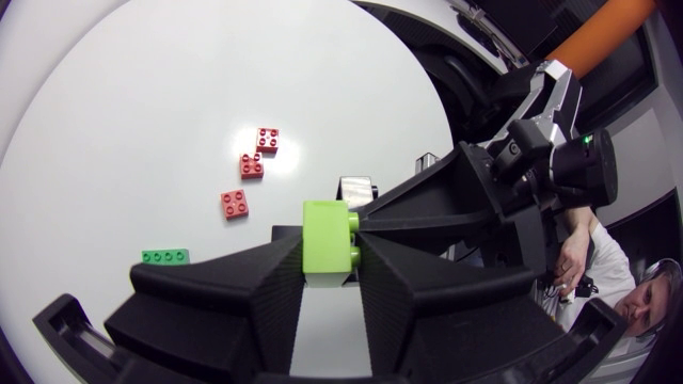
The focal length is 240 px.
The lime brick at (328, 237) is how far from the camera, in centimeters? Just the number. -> 10.4
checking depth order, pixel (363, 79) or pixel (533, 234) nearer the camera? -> pixel (533, 234)
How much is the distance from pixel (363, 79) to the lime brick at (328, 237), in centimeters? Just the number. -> 45.6
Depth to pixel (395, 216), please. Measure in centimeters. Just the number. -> 12.8
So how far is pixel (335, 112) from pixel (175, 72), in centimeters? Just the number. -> 30.9
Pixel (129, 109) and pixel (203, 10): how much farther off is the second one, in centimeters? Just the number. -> 13.3
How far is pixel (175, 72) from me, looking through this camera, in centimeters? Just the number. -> 34.4
